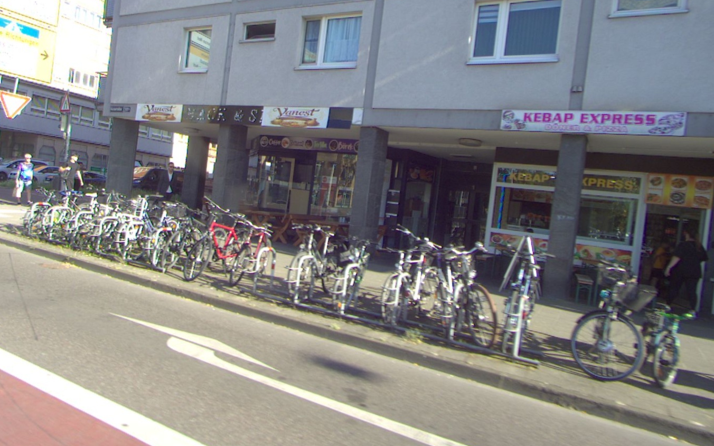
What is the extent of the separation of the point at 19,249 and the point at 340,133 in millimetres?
8344

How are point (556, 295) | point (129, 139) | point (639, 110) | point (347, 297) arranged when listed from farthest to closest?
point (129, 139)
point (556, 295)
point (639, 110)
point (347, 297)

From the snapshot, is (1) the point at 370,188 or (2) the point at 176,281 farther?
(1) the point at 370,188

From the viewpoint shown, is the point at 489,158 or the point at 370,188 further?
the point at 489,158

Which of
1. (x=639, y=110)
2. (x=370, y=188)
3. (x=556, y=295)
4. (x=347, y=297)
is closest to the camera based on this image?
(x=347, y=297)

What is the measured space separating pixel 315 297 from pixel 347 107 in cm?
591

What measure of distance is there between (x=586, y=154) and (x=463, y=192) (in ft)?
30.0

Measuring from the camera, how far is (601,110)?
10114mm

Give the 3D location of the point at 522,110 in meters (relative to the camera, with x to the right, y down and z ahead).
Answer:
(3.24, -2.16, 10.66)

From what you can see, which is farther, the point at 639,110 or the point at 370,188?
the point at 370,188

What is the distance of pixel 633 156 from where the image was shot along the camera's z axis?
12.2 metres

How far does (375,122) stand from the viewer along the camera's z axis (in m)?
12.1

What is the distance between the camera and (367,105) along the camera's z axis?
40.1ft

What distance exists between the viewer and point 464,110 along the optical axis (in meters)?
11.3

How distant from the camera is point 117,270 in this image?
7.89 m

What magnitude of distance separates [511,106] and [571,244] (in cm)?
284

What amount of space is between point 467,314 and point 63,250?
7.01 metres

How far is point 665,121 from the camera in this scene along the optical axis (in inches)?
379

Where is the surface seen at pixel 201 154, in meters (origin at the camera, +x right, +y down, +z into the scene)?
(-6.04, -2.56, 19.61)

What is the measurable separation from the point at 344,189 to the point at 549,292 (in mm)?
6863

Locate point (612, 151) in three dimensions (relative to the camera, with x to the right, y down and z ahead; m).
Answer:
(5.56, -1.53, 12.08)

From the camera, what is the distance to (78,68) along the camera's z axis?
1809 inches

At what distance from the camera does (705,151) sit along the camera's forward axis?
1082cm
